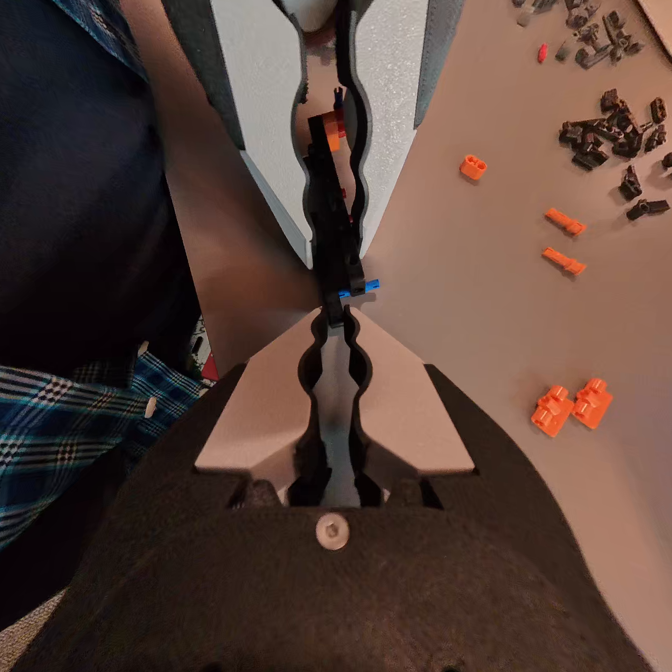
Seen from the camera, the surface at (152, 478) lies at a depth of 6.1 cm.
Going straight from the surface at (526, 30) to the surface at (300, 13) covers 25.4 cm.
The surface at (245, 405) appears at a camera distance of 7.8 cm.
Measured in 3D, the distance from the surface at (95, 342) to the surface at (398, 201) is 18.7 cm.
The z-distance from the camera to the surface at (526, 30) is 23.5 cm.
